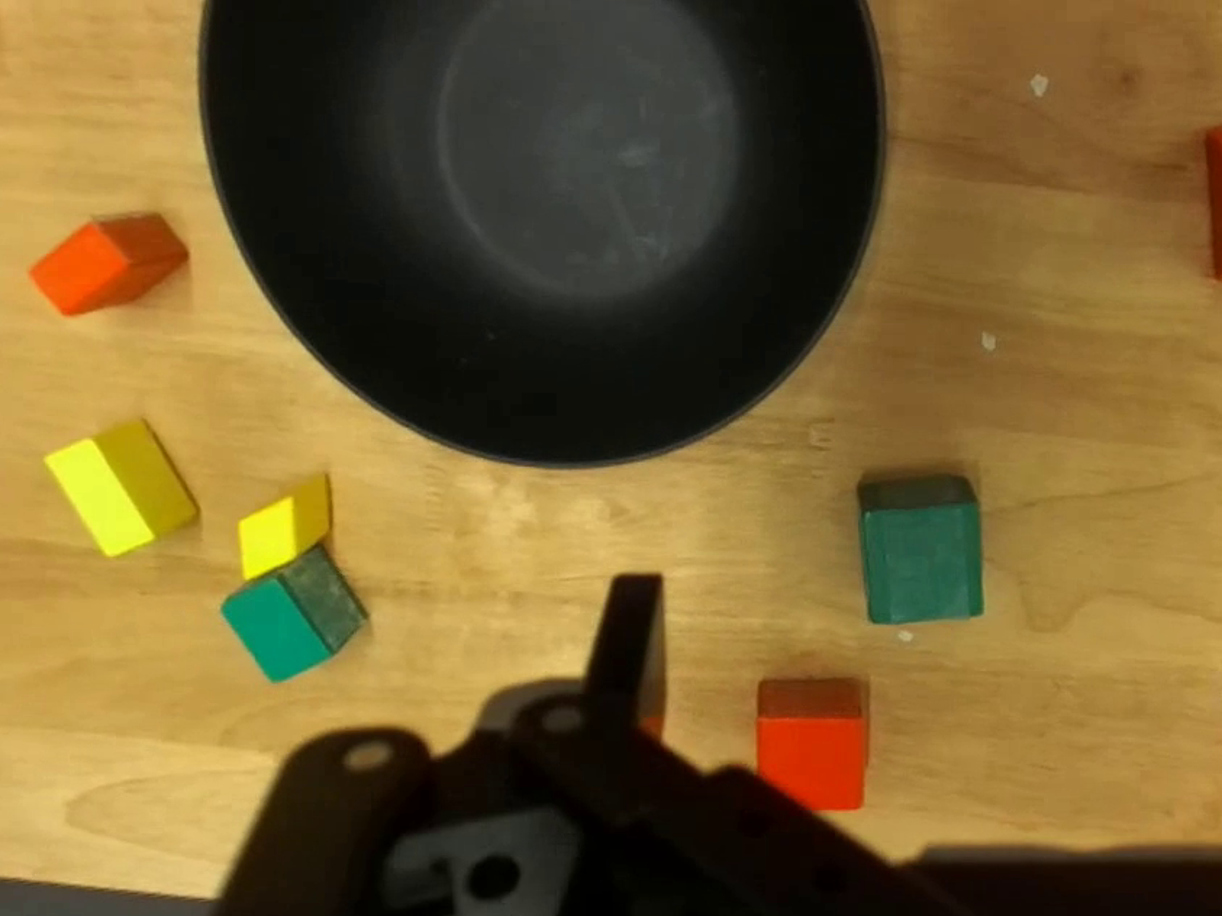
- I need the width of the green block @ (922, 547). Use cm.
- roughly 3.7 cm
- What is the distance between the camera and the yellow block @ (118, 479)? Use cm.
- I'd estimate 33.8 cm.
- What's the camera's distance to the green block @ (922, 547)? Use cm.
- Roughly 33.7 cm.
